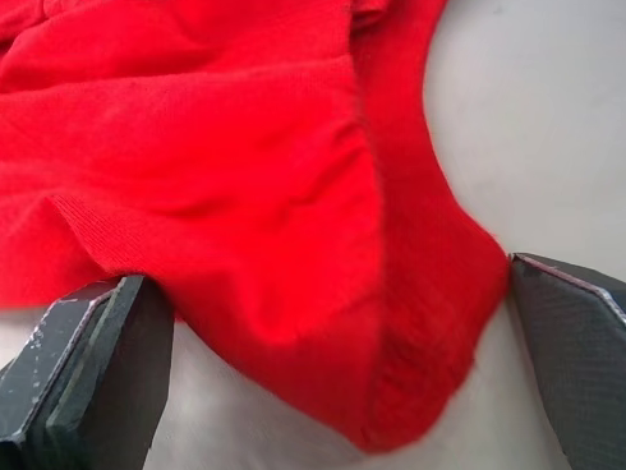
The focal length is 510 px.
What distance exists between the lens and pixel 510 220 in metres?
0.11

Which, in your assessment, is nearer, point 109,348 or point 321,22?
point 109,348

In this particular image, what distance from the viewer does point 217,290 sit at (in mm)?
84

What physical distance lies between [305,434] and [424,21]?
0.11 meters

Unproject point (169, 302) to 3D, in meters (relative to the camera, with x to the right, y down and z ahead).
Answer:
(-0.025, 0.012, 0.086)

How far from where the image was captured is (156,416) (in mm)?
76

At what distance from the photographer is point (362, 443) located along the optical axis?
8.8cm

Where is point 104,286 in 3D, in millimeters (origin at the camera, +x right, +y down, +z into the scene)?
(-32, 8, 75)

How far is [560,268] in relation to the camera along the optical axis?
0.09 meters

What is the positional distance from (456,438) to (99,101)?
0.11 metres

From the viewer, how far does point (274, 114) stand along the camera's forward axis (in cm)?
11.7

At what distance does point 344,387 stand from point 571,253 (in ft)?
0.19

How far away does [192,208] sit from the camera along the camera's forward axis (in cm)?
10.3

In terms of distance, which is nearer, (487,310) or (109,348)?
(109,348)

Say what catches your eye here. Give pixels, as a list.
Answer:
- hem (391, 371)

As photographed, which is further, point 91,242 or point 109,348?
point 91,242

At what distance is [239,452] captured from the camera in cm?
9.1

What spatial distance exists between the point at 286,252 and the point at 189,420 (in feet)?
0.13
